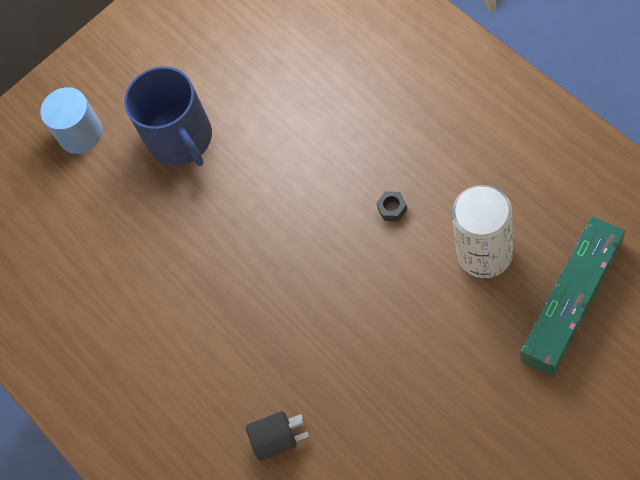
In camera coordinates, the can at column 483, row 231 has a depth of one hundred thirty-six centimetres.
In camera coordinates, the cylinder at column 71, row 120 has a depth of one hundred fifty-seven centimetres.
In camera coordinates, the nut at column 388, row 199 has a depth of one hundred fifty-two centimetres.
In camera coordinates, the mug at column 164, row 105 has a depth of one hundred sixty-one centimetres.
In camera coordinates, point column 389, row 219 has a depth of one hundred fifty-one centimetres.
In camera coordinates, point column 498, row 221 has a depth of one hundred thirty-six centimetres.
The distance from the camera to point column 402, row 208 is one hundred fifty centimetres.
The Euclidean distance from the can at column 483, row 231 to point column 313, row 247 measures twenty-four centimetres.
